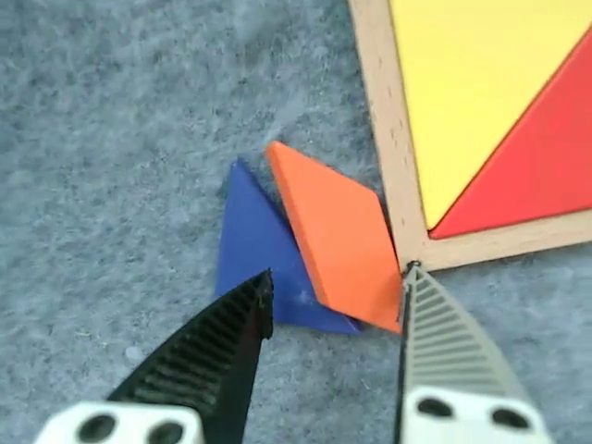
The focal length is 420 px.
Operator: Work out which of the dark blue triangle seen at (252, 245) and the spot at (486, 370) is closer to the camera.
Robot: spot at (486, 370)
Operator: How far does the camera sit from the orange parallelogram seen at (338, 236), in inches? A rough figure will do.
Robot: 5
Operator: From where this photo was taken, how far away is the spot at (164, 104), in inches? A rough figure will do.
Robot: 5
